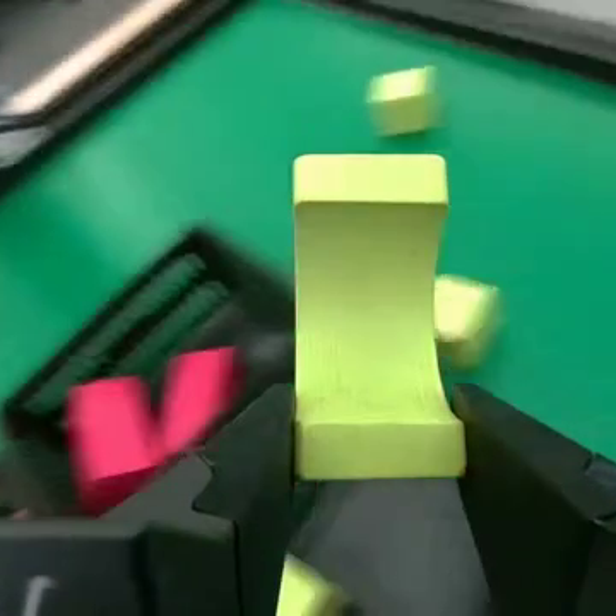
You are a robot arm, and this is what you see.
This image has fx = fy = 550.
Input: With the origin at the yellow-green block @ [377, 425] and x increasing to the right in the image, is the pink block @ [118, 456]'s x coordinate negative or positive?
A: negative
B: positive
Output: A
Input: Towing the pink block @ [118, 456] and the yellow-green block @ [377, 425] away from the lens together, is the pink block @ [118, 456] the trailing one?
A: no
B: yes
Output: A
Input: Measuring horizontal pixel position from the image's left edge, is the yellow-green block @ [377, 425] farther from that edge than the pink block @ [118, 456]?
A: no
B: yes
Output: B
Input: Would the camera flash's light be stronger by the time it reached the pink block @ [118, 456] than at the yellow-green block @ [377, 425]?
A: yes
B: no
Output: B
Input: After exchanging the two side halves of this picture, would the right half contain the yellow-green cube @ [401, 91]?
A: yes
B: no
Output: B
